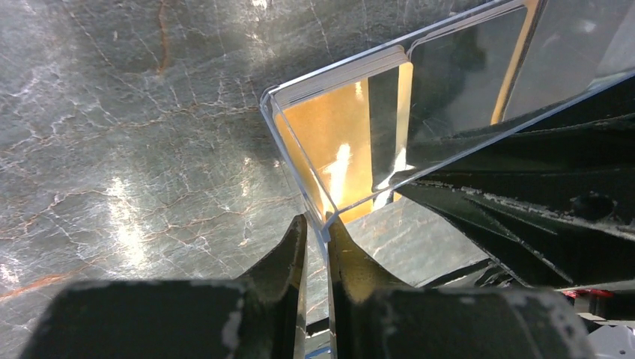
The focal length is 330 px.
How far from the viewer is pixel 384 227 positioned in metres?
0.24

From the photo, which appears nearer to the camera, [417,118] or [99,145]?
[99,145]

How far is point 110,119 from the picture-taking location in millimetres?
104

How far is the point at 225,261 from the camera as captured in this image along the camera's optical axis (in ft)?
0.61

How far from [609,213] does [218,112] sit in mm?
126

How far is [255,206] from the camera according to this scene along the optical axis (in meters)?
0.16

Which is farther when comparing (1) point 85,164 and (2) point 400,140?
(2) point 400,140

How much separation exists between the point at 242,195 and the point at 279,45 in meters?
0.07

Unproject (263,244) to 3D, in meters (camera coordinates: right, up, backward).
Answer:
(-0.035, -0.037, -0.190)

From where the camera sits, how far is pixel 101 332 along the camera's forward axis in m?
0.03

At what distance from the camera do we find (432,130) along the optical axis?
15.8 centimetres

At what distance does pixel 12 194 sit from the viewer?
0.353 feet

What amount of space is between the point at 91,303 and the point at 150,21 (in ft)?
0.28

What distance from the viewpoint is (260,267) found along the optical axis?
8.6cm

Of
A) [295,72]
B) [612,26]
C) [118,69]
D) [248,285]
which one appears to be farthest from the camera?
[612,26]

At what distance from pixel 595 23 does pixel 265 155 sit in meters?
0.18

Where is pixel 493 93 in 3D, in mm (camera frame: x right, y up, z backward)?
(87, 44, -164)

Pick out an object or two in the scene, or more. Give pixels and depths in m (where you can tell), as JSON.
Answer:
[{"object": "clear plastic tray", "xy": [293, 153]}, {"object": "credit cards", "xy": [341, 142], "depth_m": 0.140}]
